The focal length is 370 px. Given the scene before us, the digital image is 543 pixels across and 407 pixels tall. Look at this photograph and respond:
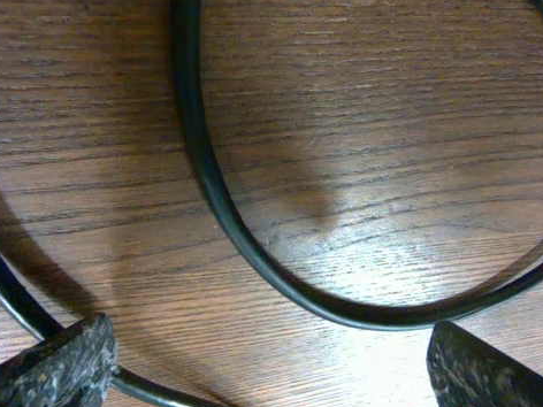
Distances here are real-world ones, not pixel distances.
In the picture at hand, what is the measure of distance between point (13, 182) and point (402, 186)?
0.099 metres

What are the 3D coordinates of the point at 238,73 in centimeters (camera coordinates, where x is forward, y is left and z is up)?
(8.4, 0.7, 2.9)

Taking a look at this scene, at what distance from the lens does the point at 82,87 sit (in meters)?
0.078

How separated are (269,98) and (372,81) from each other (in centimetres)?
2.7

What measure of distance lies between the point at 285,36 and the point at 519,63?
68 millimetres

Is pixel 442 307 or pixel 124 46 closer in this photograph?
pixel 124 46

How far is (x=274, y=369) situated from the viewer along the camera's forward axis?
0.425ft

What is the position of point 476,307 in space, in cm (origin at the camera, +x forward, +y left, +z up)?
(14.1, -7.9, -4.0)

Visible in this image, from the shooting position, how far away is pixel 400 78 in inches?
3.73

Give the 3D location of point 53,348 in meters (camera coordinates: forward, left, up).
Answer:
(0.071, 0.042, -0.028)

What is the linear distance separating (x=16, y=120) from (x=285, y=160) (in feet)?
0.195

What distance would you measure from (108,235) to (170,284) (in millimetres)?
22

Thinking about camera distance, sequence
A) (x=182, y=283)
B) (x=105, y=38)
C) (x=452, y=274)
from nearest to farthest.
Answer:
(x=105, y=38)
(x=182, y=283)
(x=452, y=274)

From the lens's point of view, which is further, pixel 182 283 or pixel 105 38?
pixel 182 283

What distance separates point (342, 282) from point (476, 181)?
0.053 m

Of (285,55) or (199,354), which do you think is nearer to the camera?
(285,55)

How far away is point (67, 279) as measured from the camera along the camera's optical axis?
0.095m

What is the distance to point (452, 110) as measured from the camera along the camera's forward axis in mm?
103

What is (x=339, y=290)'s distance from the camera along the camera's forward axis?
121mm

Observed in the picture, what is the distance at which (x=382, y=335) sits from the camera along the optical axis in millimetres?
137

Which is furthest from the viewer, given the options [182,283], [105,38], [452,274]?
[452,274]

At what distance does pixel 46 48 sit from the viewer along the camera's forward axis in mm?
73

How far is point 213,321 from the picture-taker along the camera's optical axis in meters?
0.113
